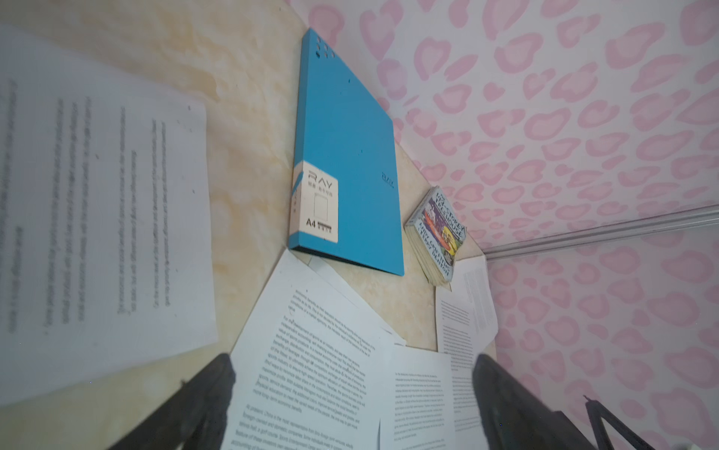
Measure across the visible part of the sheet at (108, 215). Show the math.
Actual size: about 20.3 cm
Edge pixels: (108, 67), (108, 372)
Size in the image = 372 - 67 = 305 px
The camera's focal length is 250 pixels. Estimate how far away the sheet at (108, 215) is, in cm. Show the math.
Depth = focal length * actual size / size in the image = 250 * 20.3 / 305 = 16.6 cm
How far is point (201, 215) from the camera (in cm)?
21.5
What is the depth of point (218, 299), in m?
0.210
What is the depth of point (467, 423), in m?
0.476
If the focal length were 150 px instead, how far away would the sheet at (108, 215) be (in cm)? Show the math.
Depth = focal length * actual size / size in the image = 150 * 20.3 / 305 = 10.0 cm
